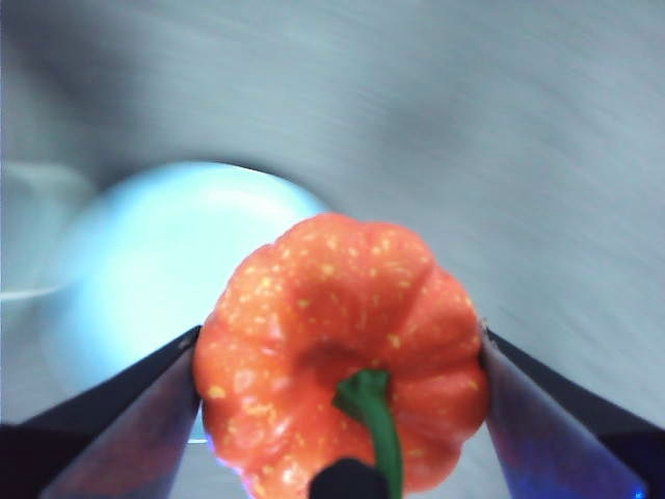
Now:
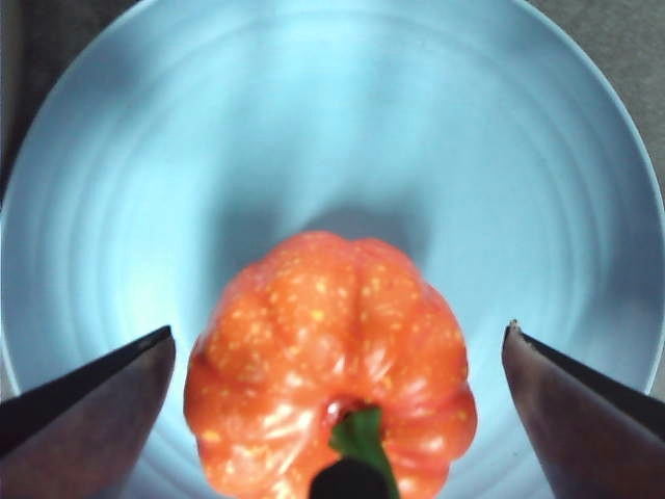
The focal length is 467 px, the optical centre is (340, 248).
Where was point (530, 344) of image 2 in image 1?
on the gripper
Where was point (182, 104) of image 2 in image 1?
[146, 224]
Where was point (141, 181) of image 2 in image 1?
[127, 259]
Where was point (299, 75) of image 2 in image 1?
[198, 208]
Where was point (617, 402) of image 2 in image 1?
on the gripper
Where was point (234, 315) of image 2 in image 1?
moved
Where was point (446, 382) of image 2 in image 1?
moved
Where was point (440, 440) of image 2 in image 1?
moved
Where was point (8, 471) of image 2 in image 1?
on the gripper
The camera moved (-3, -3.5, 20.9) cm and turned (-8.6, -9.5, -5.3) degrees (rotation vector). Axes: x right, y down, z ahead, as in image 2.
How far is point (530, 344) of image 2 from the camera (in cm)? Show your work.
Same point in image 1: it moves with the camera, so can't triangulate
Depth by eye ≈ 11.9 cm
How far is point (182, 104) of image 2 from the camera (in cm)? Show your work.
Same point in image 1: (146, 224)
Lens distortion: small
Without the rotation = (146, 224) rotated by (8.6, 9.5, 5.3) degrees = (235, 142)
Disparity in x = 235 - 182 = 53 px
Pixels from centre = 235 - 340 = -105 px
Depth = (focal length · move right - pixels from centre · move ahead) / disparity = (467 · (-3) - (-105) · 20.9) / 53 = (-1401 - (-2194.5)) / 53 = 793.5 / 53 = 15.0 cm
